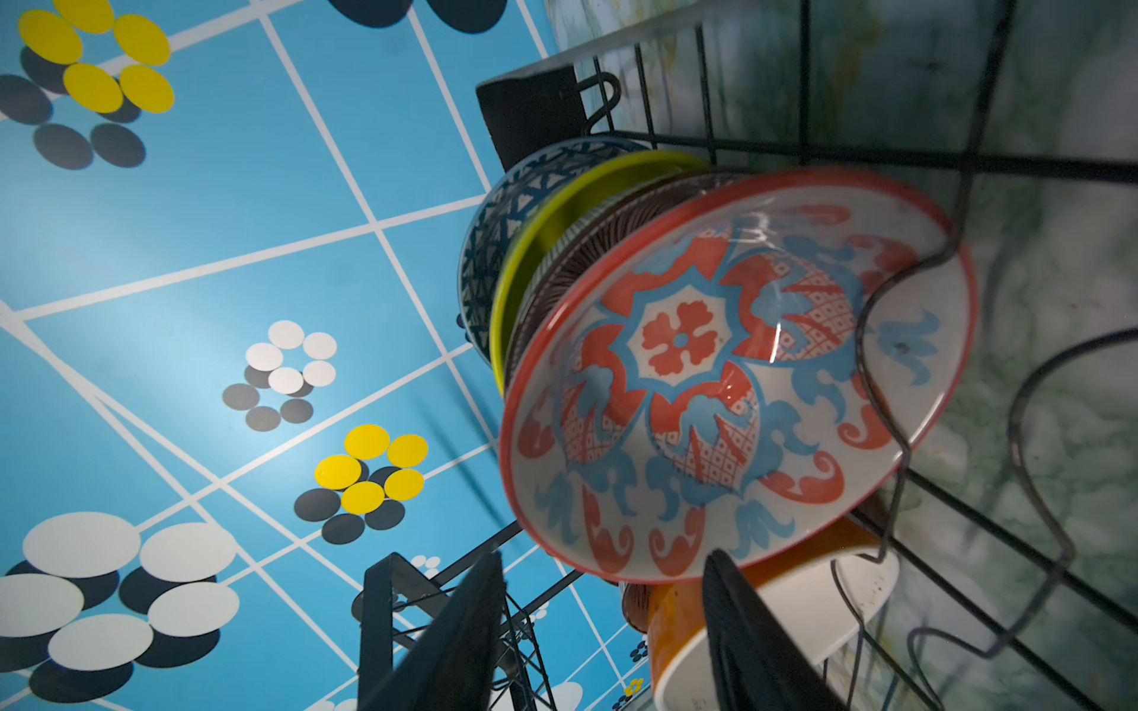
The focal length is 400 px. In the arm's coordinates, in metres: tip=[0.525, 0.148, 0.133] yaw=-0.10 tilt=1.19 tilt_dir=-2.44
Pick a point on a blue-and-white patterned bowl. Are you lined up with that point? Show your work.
Blue-and-white patterned bowl: at (547, 171)
Going straight down, the gripper lands at: (593, 574)
Offset right in the picture ≈ -0.107 m
Offset up in the picture ≈ 0.002 m
Picture right, in the arm's axes = (cos(yaw), sin(yaw)) = (cos(-0.10), sin(-0.10)) = (0.995, -0.100)
Picture up, in the arm's axes = (-sin(yaw), cos(yaw)) = (0.100, 0.995)
Move = offset right × picture right + offset up × picture up = -0.107 × (0.995, -0.100) + 0.002 × (0.100, 0.995) = (-0.106, 0.013) m
Target = tip + move = (0.525, 0.148) + (-0.106, 0.013) = (0.419, 0.161) m
Length of the move = √((-0.106)² + 0.013²) = 0.107 m
Lined up (within 0.02 m)? 0.107 ≥ 0.02, so no
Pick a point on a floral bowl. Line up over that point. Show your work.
Floral bowl: at (685, 344)
Going straight down, the gripper lands at: (593, 574)
Offset right in the picture ≈ -0.040 m (measured in the arm's xy plane; from this camera angle, the point appears right of the landing spot)
Offset up in the picture ≈ -0.022 m (measured in the arm's xy plane; from this camera angle, the point appears above the landing spot)
Picture right, in the arm's axes = (cos(yaw), sin(yaw)) = (cos(-0.10), sin(-0.10)) = (0.995, -0.100)
Picture up, in the arm's axes = (-sin(yaw), cos(yaw)) = (0.100, 0.995)
Move = offset right × picture right + offset up × picture up = -0.040 × (0.995, -0.100) + (-0.022) × (0.100, 0.995) = (-0.042, -0.018) m
Target = tip + move = (0.525, 0.148) + (-0.042, -0.018) = (0.483, 0.130) m
Length of the move = √((-0.042)² + (-0.018)²) = 0.046 m
Lined up before moving (within 0.02 m)? 0.046 ≥ 0.02, so no
